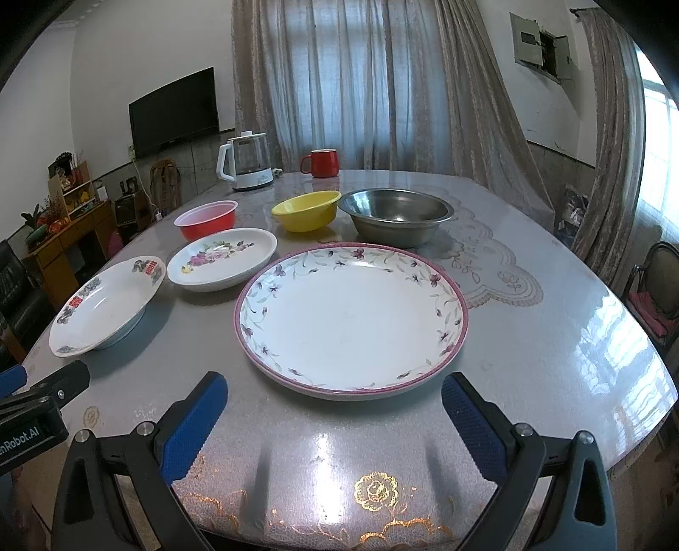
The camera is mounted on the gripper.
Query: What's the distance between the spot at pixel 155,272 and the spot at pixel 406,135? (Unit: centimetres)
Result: 183.8
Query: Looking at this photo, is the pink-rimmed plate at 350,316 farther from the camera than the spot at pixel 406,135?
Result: No
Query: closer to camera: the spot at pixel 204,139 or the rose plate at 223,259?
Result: rose plate at 223,259
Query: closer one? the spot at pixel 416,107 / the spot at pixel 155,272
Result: spot at pixel 155,272
